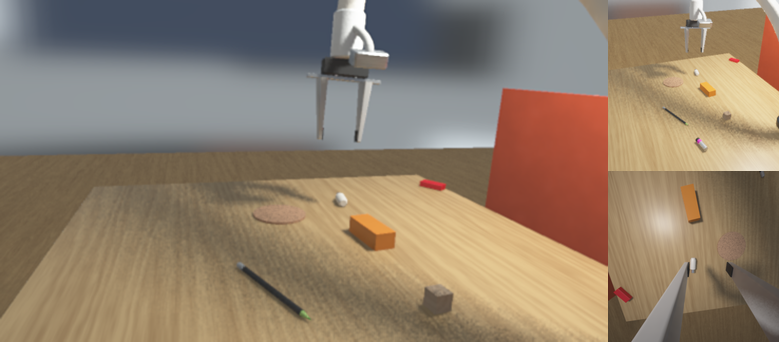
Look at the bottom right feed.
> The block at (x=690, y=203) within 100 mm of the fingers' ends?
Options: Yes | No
No
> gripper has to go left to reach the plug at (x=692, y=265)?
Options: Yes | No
Yes
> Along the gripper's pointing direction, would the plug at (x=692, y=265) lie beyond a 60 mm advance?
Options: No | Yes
Yes
